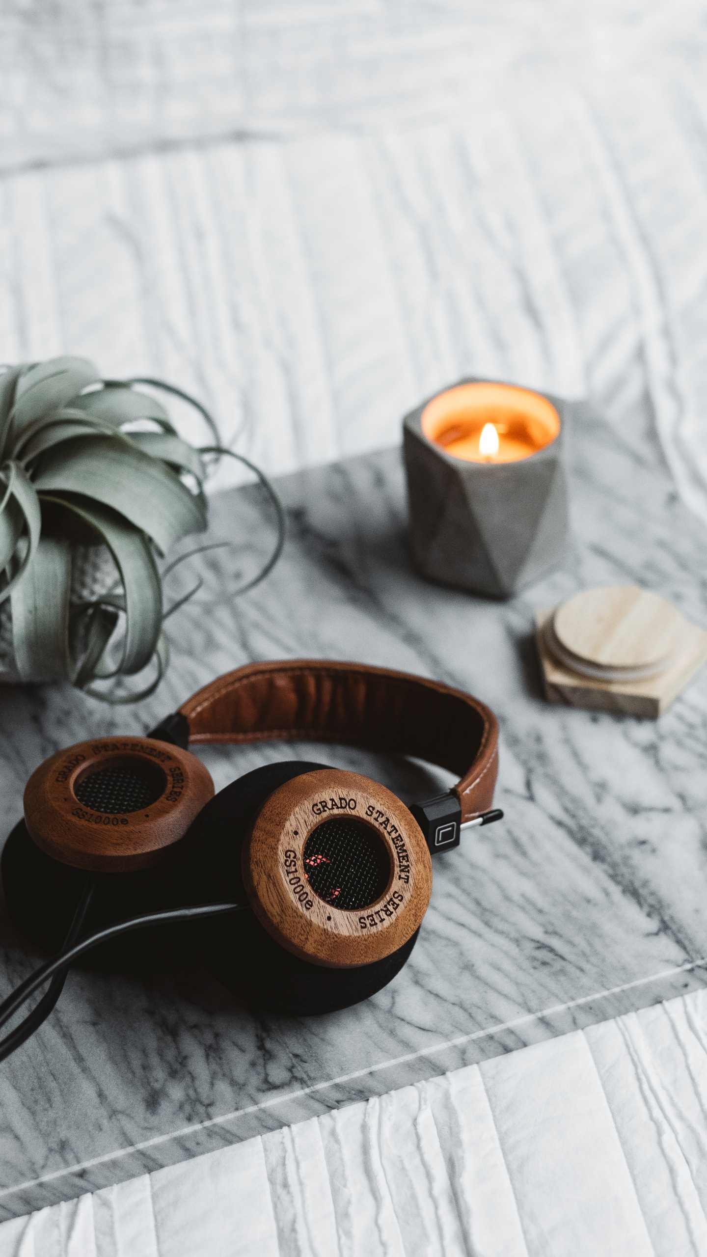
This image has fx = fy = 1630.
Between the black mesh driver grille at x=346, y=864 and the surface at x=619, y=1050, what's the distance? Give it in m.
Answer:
~0.168 m
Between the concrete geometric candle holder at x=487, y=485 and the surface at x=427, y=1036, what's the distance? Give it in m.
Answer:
~0.247 m
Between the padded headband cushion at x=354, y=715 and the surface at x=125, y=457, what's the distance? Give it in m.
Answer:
~0.147 m
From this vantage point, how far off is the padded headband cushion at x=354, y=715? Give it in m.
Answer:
~0.703 m
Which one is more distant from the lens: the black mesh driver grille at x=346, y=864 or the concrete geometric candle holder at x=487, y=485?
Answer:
The concrete geometric candle holder
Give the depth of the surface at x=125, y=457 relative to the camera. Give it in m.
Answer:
~0.688 m
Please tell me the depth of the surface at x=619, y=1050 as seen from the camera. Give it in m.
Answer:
~0.660 m
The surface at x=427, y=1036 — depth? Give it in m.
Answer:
~0.606 m
